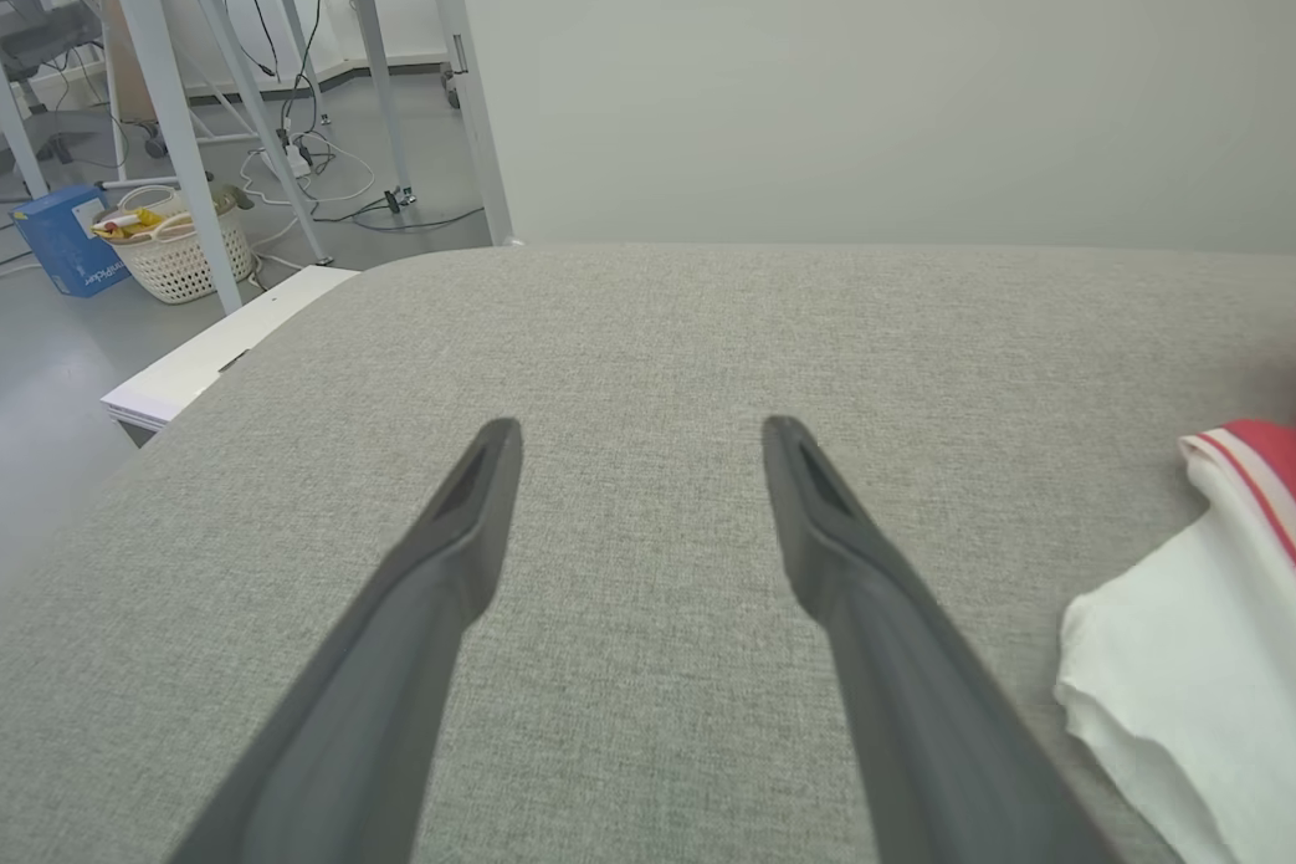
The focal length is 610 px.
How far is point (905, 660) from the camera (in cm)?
6.4
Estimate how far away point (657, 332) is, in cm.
30.2
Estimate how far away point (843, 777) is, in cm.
14.7
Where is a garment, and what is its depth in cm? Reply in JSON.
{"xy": [1234, 685], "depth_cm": 15.0}
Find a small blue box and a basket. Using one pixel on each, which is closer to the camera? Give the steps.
Small blue box: pixel (86, 269), depth ≈ 124.2 cm
Basket: pixel (163, 256), depth ≈ 112.4 cm
Comparison: 112.4 < 124.2
Closer to the camera: basket
